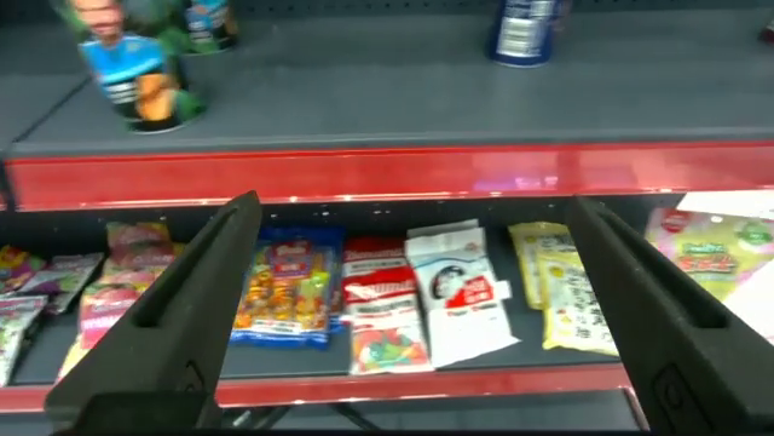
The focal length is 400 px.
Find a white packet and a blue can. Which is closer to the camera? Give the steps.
White packet: pixel (468, 326), depth ≈ 62.1 cm
Blue can: pixel (523, 35), depth ≈ 37.6 cm
Compare the depths: 37.6 < 62.1
Answer: blue can
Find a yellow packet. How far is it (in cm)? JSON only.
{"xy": [576, 331], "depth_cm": 62.2}
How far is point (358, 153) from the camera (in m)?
0.29
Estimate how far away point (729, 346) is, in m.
0.07
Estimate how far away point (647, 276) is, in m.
0.09
